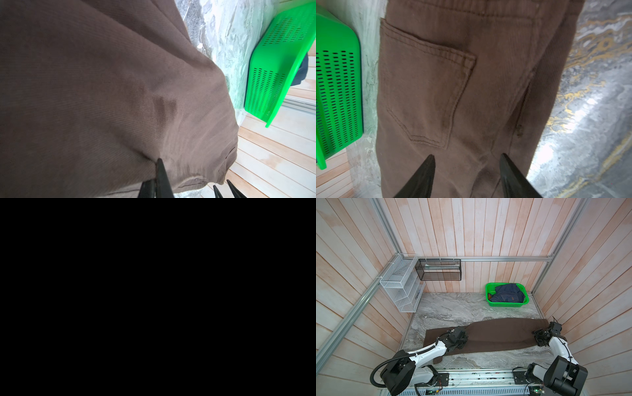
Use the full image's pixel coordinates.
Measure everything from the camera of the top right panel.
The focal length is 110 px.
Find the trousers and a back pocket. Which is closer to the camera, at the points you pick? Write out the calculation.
Trousers: at (486, 51), depth: about 8.2 cm
Back pocket: at (425, 89), depth: about 11.5 cm
Depths: 8.2 < 11.5
Answer: trousers
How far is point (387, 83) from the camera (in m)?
0.141
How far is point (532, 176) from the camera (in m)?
0.125
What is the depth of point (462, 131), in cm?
10.7
